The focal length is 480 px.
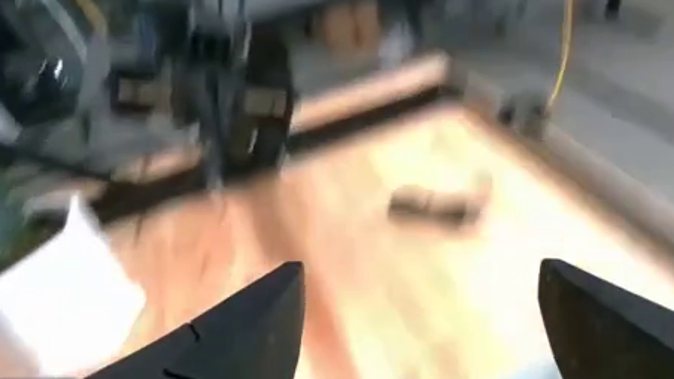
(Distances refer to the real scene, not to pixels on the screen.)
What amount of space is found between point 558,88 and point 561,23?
0.911m

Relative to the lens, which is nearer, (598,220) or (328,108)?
(598,220)

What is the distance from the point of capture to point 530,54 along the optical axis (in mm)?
2770

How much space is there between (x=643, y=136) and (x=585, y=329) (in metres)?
2.262

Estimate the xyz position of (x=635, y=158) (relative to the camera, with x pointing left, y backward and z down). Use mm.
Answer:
(-1210, -1842, -124)

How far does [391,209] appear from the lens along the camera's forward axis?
602 mm

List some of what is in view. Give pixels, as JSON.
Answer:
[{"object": "black cable", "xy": [440, 202]}]

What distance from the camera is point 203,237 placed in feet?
2.129

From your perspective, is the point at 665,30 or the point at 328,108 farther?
the point at 665,30

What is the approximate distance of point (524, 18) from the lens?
10.524 feet

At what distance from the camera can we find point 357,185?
66.1cm

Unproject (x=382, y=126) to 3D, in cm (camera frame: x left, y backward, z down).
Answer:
(-7.4, -76.9, -10.1)

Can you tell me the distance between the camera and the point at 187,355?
0.064m

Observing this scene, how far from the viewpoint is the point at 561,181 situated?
566 mm

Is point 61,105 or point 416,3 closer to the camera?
point 416,3

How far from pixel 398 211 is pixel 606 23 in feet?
9.871

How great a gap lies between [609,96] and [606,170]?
6.619 ft

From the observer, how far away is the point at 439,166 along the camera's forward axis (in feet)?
2.136
